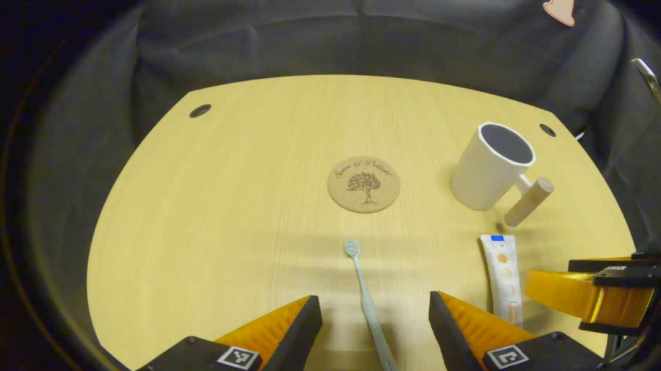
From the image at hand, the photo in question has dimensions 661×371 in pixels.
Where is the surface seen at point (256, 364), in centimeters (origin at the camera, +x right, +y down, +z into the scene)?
(-3.5, 7.7, 6.2)

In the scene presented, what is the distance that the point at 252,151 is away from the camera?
34.1cm

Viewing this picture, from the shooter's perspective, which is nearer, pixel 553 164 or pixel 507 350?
pixel 507 350

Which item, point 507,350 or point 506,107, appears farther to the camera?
point 506,107

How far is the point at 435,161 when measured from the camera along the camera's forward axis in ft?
1.050

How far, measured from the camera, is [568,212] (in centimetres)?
23.6

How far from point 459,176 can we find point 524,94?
59.8cm

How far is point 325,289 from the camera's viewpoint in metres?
0.207

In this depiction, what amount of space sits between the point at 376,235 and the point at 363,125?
221 mm

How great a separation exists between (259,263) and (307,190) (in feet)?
0.379

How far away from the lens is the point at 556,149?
1.143ft

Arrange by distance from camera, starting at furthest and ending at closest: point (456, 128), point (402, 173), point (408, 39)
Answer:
point (408, 39), point (456, 128), point (402, 173)

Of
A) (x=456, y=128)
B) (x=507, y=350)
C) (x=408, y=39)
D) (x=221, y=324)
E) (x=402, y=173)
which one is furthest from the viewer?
(x=408, y=39)

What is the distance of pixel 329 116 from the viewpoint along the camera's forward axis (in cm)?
39.5

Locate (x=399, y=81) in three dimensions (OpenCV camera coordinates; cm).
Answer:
(15.6, -29.8, 50.7)

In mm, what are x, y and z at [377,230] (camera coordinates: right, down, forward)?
(52, 57, 249)

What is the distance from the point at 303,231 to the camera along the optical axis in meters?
0.252

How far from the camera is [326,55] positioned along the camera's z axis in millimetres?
554

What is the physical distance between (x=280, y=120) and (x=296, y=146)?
0.091 meters

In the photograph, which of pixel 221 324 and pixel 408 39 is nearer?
pixel 221 324

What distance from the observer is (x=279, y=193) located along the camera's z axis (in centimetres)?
28.7

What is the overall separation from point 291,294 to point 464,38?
708 millimetres

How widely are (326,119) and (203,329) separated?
0.391 meters
